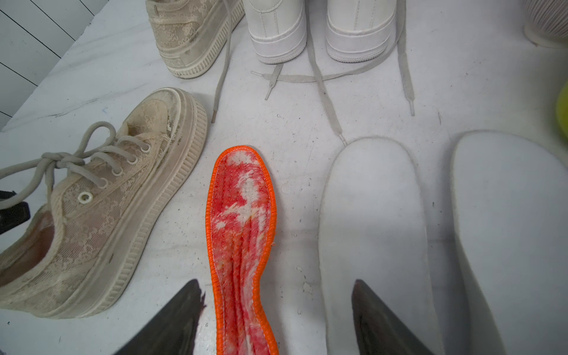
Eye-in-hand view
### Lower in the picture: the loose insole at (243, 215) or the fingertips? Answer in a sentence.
The fingertips are lower in the picture.

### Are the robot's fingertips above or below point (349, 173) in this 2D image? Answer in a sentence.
In the 2D image, the robot's fingertips are below point (349, 173).

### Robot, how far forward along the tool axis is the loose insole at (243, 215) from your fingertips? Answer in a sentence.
The loose insole at (243, 215) lies ahead of the gripper tips, along the gripper axis, by 9.6 centimetres.

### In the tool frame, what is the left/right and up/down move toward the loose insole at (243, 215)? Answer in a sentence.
The sideways and vertical offset from the gripper's axis to the loose insole at (243, 215) is 3.4 centimetres left and 3.0 centimetres down.

